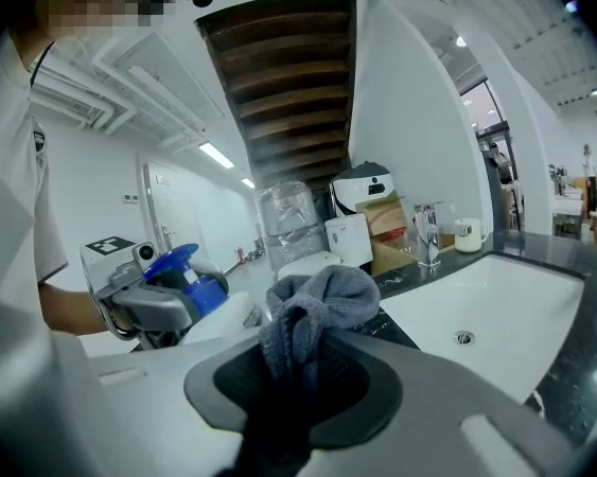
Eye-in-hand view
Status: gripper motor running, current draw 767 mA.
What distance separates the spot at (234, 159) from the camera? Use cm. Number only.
323

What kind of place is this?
An indoor washroom-style sink area

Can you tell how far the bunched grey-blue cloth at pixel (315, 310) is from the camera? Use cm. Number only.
8

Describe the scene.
A gripper holds a bunched grey-blue cloth beside a white sink set in a dark countertop. To the left, a person's arm is next to another handheld device with a blue part. Behind them are white walls, a door, ceiling lights and the brown underside of what looks like a staircase.

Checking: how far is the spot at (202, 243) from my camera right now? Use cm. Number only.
246

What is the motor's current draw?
The gripper motor is drawing 767 mA.

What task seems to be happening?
Someone seems to be handling a cloth with grippers by a sink, perhaps to wipe or clean something.

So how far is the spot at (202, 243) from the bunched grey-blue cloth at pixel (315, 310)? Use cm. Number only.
289

